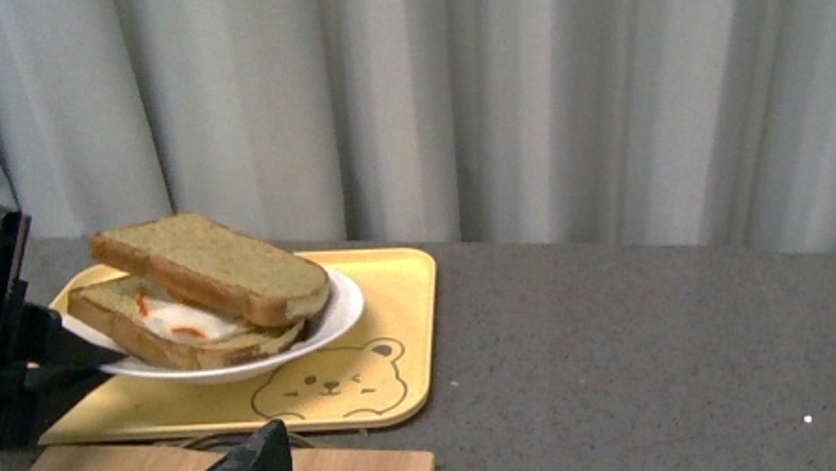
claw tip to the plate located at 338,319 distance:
44.7cm
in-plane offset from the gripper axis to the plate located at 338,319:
left 13.8cm; down 22.2cm
